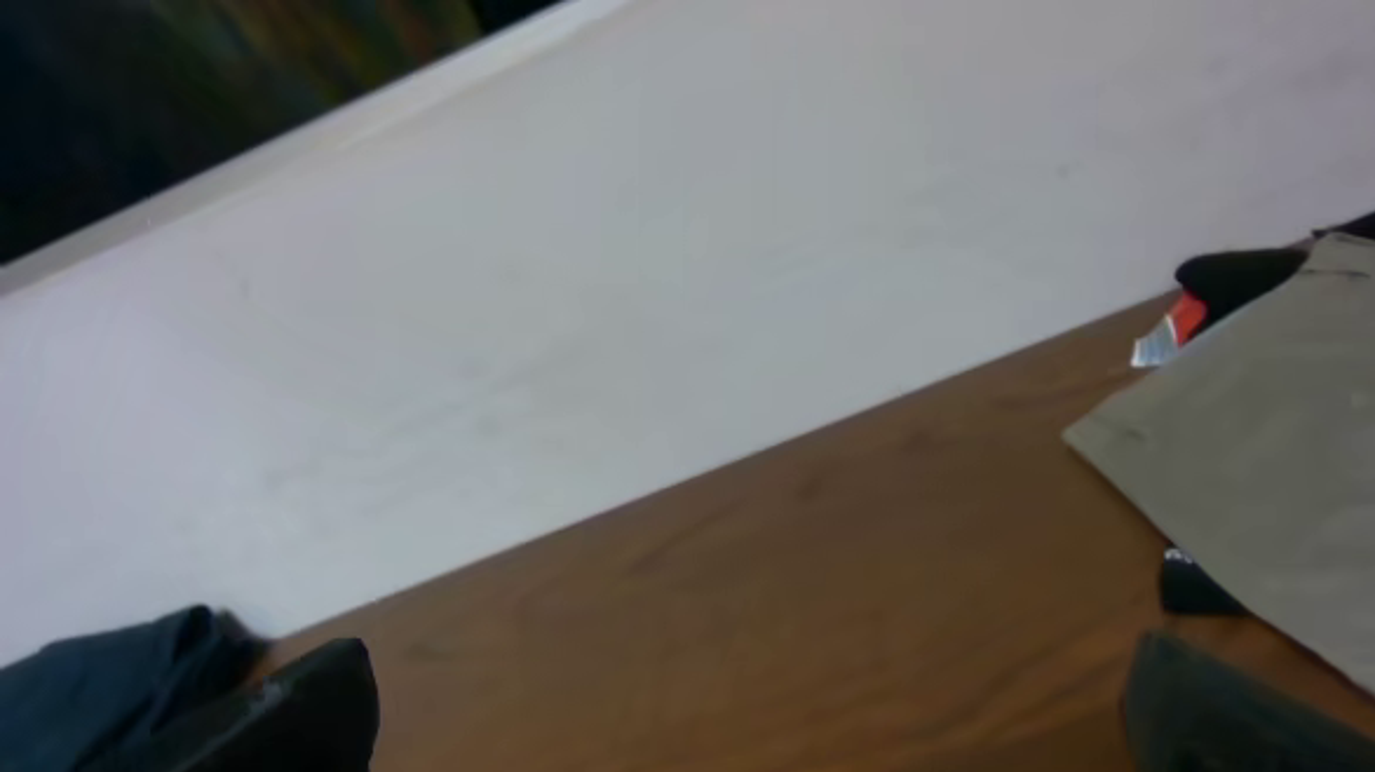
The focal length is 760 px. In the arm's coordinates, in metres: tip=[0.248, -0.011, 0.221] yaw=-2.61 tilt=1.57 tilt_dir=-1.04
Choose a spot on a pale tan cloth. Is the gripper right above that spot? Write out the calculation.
Pale tan cloth: at (1301, 447)
Where the gripper would land: below the picture
Gap right in the picture ≈ 0.216 m
Gap up in the picture ≈ 0.273 m
Picture right, in the arm's axes = (cos(yaw), sin(yaw)) = (cos(-2.61), sin(-2.61)) = (-0.862, -0.507)
Picture up, in the arm's axes = (-sin(yaw), cos(yaw)) = (0.507, -0.862)
Move = gap right * picture right + gap up * picture up = 0.216 * (-0.862, -0.507) + 0.273 * (0.507, -0.862) = (-0.048, -0.345) m
Goal = tip + move = (0.248, -0.011) + (-0.048, -0.345) = (0.200, -0.356) m
Distance to move = sqrt((-0.048)^2 + (-0.345)^2) = 0.348 m
Lined up (within 0.02 m)? 0.348 >= 0.02, so no
